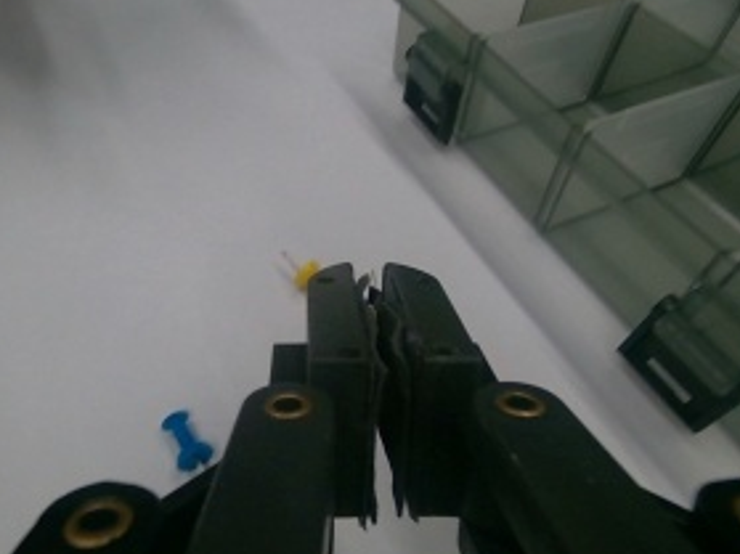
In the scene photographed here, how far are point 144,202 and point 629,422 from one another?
0.16 m

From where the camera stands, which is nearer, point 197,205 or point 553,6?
point 197,205

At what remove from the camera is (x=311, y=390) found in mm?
72

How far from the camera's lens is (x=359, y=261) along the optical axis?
18.0 centimetres

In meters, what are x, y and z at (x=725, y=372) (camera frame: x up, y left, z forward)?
(-0.021, -0.078, 0.134)

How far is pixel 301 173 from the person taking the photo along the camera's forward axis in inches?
7.94

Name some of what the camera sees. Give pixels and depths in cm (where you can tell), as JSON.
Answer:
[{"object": "open grey-clear compartment box", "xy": [656, 128]}, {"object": "blue push pin", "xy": [184, 438], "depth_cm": 13.5}, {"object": "yellow push pin", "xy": [306, 274]}]

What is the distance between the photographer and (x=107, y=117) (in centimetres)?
21.3

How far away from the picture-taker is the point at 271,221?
0.19 m

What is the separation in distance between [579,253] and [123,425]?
0.14 meters

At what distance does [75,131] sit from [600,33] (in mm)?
192

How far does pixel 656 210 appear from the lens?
0.469 ft

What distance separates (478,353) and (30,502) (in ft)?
0.38

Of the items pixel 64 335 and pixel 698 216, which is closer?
pixel 64 335

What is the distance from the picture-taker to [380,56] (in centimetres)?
24.9

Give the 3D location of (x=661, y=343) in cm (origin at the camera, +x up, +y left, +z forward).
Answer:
(-1.6, -7.1, 14.7)

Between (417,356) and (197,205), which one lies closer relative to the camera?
(417,356)

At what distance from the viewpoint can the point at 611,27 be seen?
0.679ft
